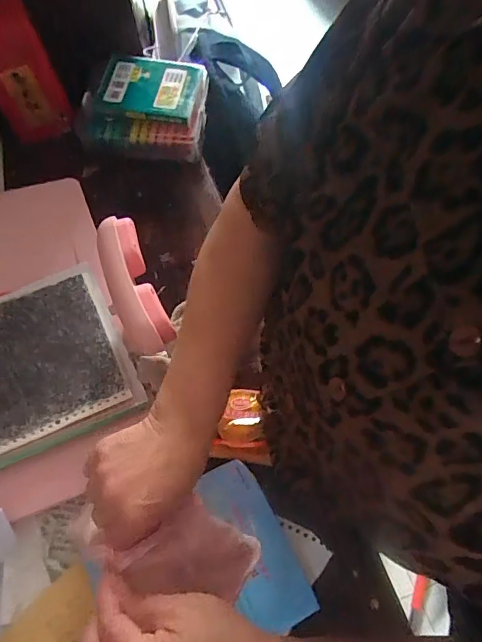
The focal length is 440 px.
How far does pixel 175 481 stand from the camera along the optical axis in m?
0.338

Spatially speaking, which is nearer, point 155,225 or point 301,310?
point 301,310

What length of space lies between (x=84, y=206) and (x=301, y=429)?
49.9 cm

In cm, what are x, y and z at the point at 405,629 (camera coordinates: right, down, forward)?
(17.4, 32.6, 45.9)

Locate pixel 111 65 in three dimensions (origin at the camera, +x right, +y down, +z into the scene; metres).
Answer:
(-0.202, -0.401, 0.681)

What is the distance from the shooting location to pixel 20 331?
52.7 centimetres

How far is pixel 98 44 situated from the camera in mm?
942

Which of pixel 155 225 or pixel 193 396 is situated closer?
pixel 193 396

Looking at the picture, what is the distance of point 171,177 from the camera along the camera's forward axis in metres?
0.688

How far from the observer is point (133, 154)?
67.9 cm

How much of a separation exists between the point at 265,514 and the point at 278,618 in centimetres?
10.1

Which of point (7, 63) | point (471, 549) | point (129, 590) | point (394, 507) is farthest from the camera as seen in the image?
point (7, 63)

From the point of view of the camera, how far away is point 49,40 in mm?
902

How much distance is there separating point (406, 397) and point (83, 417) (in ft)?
1.228

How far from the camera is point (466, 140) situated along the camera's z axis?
188mm

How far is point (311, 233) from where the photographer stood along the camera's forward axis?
0.924 ft

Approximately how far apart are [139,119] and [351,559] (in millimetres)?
655

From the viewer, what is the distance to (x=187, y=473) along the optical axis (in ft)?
1.127

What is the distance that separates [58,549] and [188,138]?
578mm

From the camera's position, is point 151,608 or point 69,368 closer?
point 151,608

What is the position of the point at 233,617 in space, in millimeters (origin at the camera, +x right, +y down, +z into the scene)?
(-5, 215, 316)

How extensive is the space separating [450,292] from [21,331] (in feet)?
1.596

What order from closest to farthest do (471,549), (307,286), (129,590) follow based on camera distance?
(471,549) → (307,286) → (129,590)
